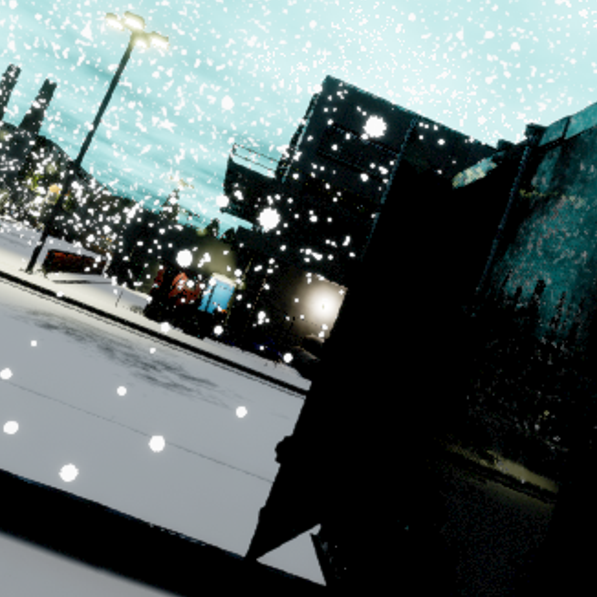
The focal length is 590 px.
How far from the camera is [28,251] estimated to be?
3120cm

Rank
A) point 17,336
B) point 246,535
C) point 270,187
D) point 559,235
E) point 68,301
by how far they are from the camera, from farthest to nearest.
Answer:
point 270,187
point 68,301
point 17,336
point 246,535
point 559,235

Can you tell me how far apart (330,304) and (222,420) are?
20187 millimetres

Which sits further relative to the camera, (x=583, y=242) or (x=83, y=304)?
(x=83, y=304)

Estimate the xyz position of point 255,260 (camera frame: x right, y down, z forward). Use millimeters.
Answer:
(-2284, -2105, 30618)

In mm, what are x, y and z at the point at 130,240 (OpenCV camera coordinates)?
(-10860, -3876, 37381)

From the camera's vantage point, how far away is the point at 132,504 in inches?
214

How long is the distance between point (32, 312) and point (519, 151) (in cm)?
1408

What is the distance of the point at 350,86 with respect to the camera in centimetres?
3120

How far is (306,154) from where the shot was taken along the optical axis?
1214 inches

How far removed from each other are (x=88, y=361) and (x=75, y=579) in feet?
24.6

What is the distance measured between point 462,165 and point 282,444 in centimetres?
3124

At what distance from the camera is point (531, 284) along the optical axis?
268 cm

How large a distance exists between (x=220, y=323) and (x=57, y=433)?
24827 millimetres

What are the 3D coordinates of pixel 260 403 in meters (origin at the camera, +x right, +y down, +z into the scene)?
(-0.98, 2.59, 15.33)

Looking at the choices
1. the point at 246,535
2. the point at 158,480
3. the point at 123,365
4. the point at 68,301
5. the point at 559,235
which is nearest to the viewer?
the point at 559,235

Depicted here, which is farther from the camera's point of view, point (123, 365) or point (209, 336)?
point (209, 336)

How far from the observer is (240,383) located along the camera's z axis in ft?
56.8

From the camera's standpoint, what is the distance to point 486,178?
3797 millimetres

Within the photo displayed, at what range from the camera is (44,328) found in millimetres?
13376

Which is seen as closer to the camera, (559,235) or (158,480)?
(559,235)

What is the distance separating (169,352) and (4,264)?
7.64 metres

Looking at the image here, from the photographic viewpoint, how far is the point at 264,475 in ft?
26.1
